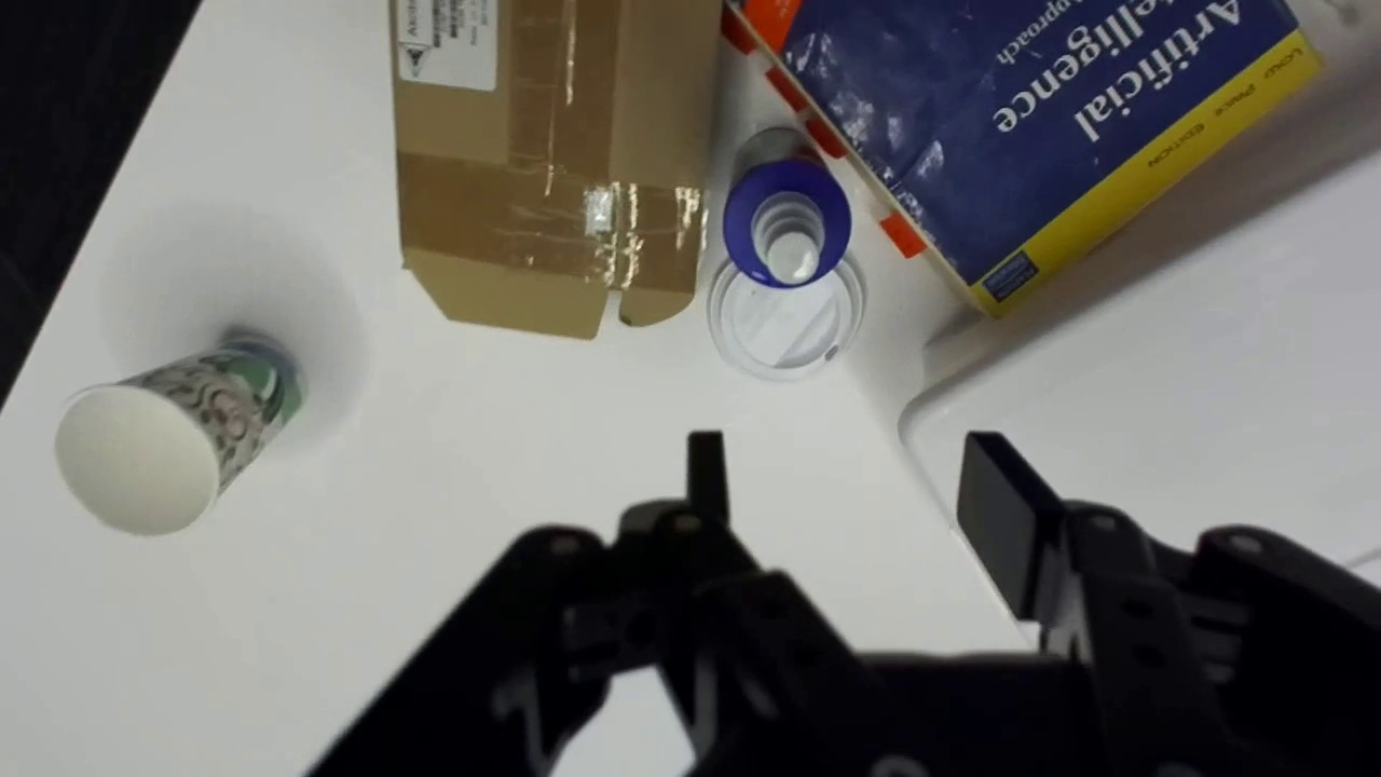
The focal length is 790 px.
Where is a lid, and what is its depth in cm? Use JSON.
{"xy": [783, 330], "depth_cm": 45.5}
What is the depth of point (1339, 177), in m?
0.308
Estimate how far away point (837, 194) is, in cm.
30.6
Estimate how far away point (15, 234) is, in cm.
131.2
